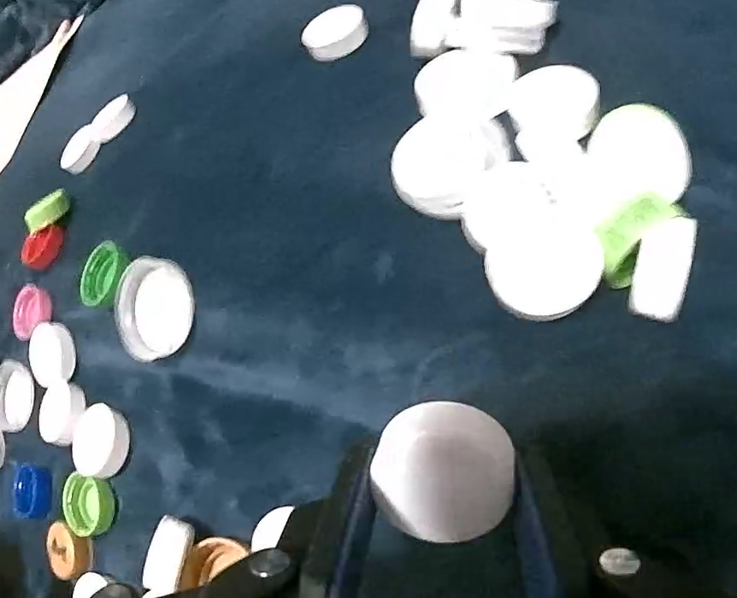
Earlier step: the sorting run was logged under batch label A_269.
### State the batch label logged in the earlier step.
A_269

### The surface at (492, 376) is how far from the white cap at (442, 483) in inches?
2.6 inches

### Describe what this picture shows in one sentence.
A gripper holds a white cap above a dark blue cloth scattered with white and coloured plastic caps.

### The surface at (722, 217) is how far from the camera in inches?
5.9 inches

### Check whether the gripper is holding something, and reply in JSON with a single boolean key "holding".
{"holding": true}

### The white cap at (442, 483) is how far from the camera in inches?
4.0 inches

### Quick one: depth of the surface at (156, 161) in inches?
10.7 inches

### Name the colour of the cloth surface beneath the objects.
Dark blue

